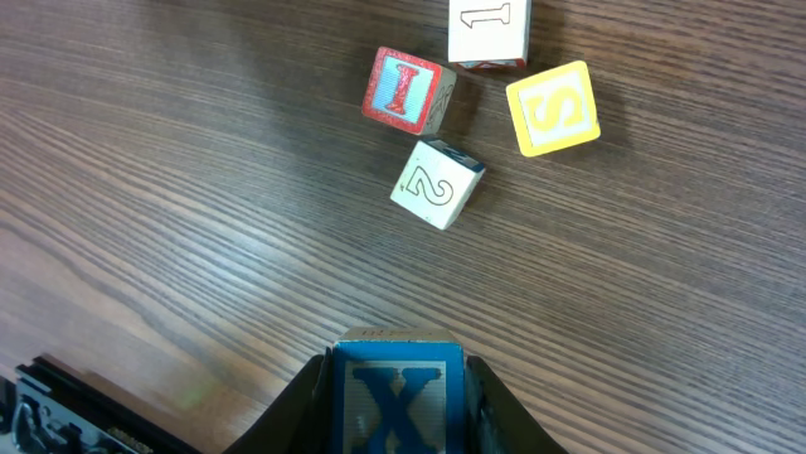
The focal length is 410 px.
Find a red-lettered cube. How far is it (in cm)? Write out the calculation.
Location: (409, 88)
Opposite edges: (370, 80), (446, 106)
Span in pixels = √((446 - 370)² + (106 - 80)²) = 80 px
Actual span ≈ 3.5 cm
Depth = focal length × actual span / span in pixels = 410 × 3.5 / 80 = 17.9 cm
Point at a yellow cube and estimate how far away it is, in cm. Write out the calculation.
Location: (552, 106)
Opposite edges: (544, 71), (563, 146)
Span in pixels = √((563 - 544)² + (146 - 71)²) = 77 px
Actual span ≈ 2.9 cm
Depth = focal length × actual span / span in pixels = 410 × 2.9 / 77 = 15.4 cm
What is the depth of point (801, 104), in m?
0.153
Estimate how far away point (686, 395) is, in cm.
19.3
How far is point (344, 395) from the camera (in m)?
0.085
